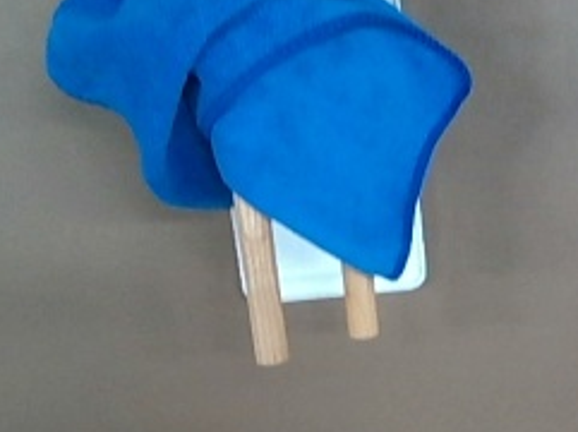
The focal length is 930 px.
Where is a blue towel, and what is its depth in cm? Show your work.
Location: (269, 82)
Edges: (54, 20), (433, 150)
Apparent size = sqrt((433 - 54)**2 + (150 - 20)**2) = 401 px
Real size ~ 17.5 cm
Depth = focal length * real size / apparent size = 930 * 17.5 / 401 = 40.6 cm
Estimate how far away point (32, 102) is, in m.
0.508
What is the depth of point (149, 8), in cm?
36.2
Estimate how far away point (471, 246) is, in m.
0.537
